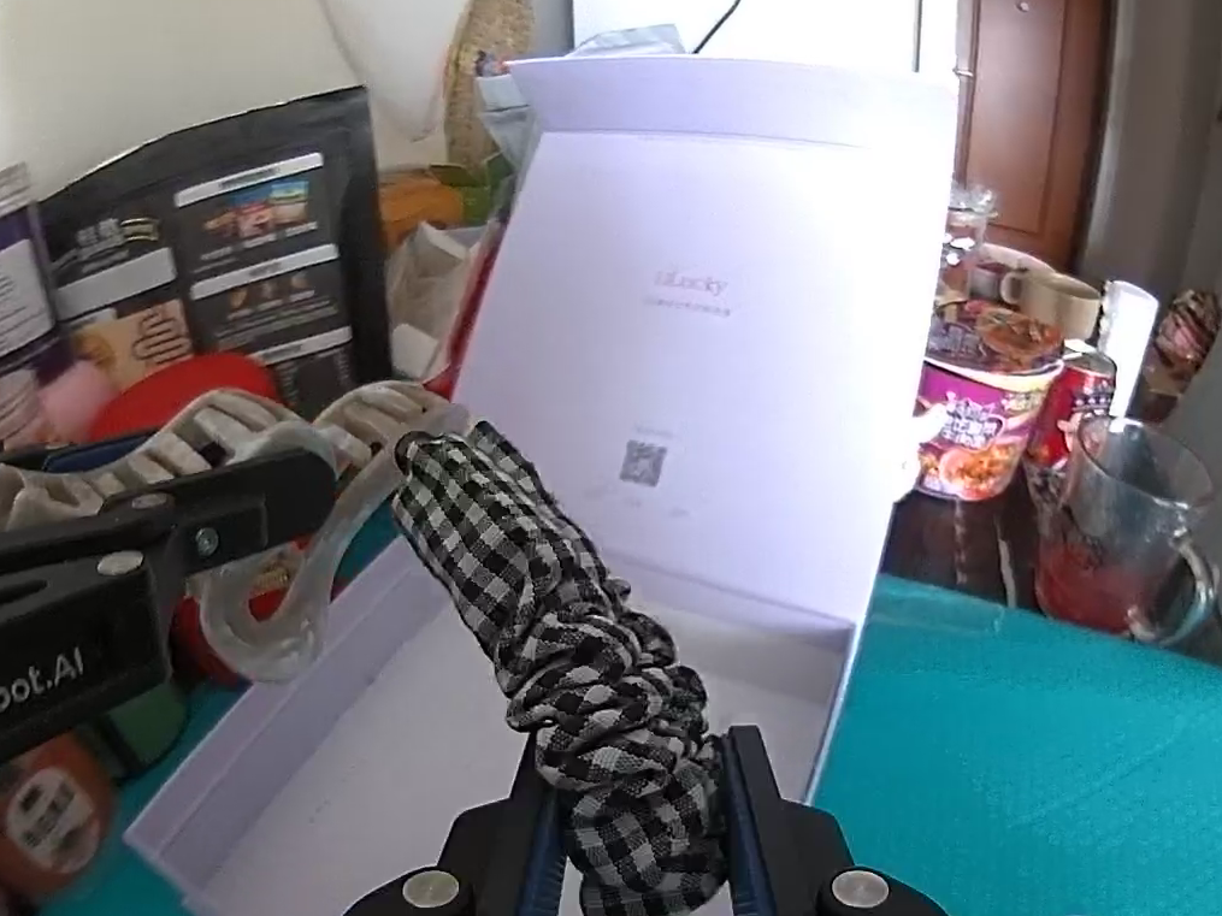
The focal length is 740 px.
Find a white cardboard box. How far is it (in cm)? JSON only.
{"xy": [710, 285], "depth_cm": 32.3}
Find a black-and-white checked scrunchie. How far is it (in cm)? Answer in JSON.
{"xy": [590, 677], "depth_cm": 10.2}
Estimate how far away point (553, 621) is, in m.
0.108
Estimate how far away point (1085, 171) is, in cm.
284.7
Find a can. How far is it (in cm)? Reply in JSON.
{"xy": [1085, 389], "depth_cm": 45.0}
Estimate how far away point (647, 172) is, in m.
0.338
